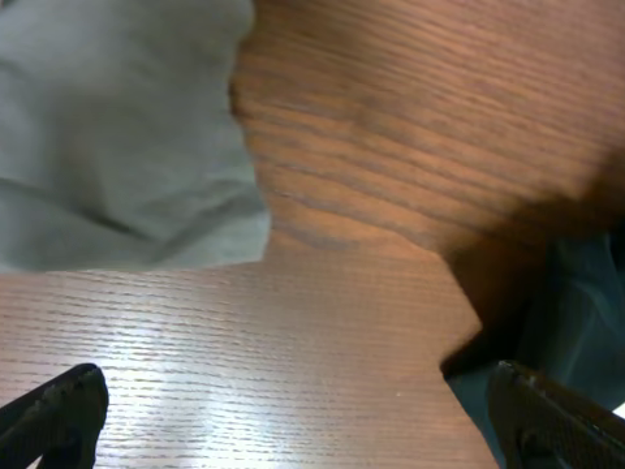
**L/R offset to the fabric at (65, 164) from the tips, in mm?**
70 mm left

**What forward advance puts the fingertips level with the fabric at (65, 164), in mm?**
52 mm

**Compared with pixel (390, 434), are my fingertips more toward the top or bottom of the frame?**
top

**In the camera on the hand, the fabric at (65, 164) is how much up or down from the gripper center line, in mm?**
35 mm up

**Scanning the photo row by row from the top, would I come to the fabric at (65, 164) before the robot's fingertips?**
yes

